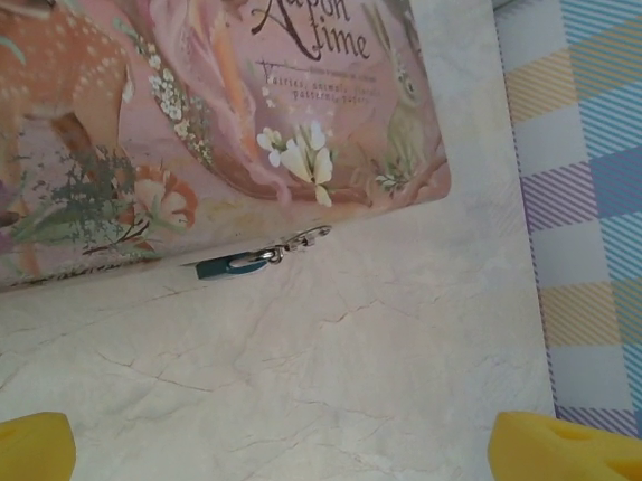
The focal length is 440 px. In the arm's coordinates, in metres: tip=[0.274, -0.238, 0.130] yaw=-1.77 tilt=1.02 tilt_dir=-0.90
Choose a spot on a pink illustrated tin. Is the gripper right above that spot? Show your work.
Pink illustrated tin: pixel (206, 123)
Spot straight below the gripper: (71, 414)
Gap right in the picture ≈ -0.006 m, after correcting for the viewing angle (in raw pixels, the point is right of the landing spot)
Gap up in the picture ≈ 0.084 m
Picture right, in the arm's axes = (cos(yaw), sin(yaw)) = (cos(-1.77), sin(-1.77)) = (-0.198, -0.980)
Picture up, in the arm's axes = (-sin(yaw), cos(yaw)) = (0.980, -0.198)
Move = gap right × picture right + gap up × picture up = -0.006 × (-0.198, -0.980) + 0.084 × (0.980, -0.198) = (0.084, -0.011) m
Target = tip + move = (0.274, -0.238) + (0.084, -0.011) = (0.358, -0.249) m
Length of the move = √(0.084² + (-0.011)²) = 0.085 m
Lined up (within 0.02 m)? 0.085 ≥ 0.02, so no
